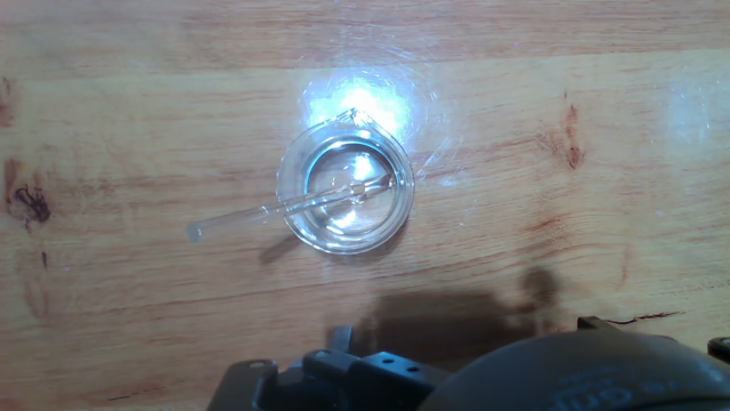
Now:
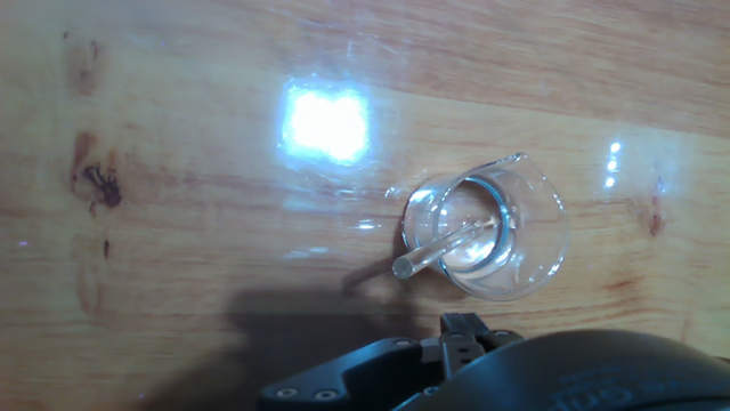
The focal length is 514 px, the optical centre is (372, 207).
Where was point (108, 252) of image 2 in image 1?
[47, 262]
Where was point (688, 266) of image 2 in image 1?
[619, 195]
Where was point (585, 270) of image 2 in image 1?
[503, 214]
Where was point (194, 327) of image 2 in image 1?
[130, 319]
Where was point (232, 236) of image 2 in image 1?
[149, 232]
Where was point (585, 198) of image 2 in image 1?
[491, 141]
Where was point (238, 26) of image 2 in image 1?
[124, 38]
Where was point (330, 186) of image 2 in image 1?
[231, 172]
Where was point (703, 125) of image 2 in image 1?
[613, 42]
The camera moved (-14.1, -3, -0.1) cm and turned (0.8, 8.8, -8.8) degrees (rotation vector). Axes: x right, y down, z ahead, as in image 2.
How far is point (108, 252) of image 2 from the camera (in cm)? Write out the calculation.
In image 1: (47, 262)
Lens distortion: small
Without the rotation = (47, 262) rotated by (-0.8, -8.8, 8.8) degrees = (-83, 213)
Parallax in x = -83 - 108 = -191 px
Pixels from centre = -83 - 372 = -455 px
Depth = (focal length * move right - pixels from centre * move ahead) / parallax = (514 * (-14.1) - (-455) * (-0.1)) / (-191) = (-7247.4 - 45.5) / (-191) = -7292.9 / (-191) = 38.2 cm
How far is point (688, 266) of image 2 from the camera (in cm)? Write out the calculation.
In image 1: (619, 195)
Lens distortion: small
Without the rotation = (619, 195) rotated by (-0.8, -8.8, 8.8) degrees = (527, 233)
Parallax in x = 527 - 688 = -161 px
Pixels from centre = 527 - 372 = 155 px
Depth = (focal length * move right - pixels from centre * move ahead) / parallax = (514 * (-14.1) - 155 * (-0.1)) / (-161) = (-7247.4 - (-15.5)) / (-161) = -7231.9 / (-161) = 44.9 cm
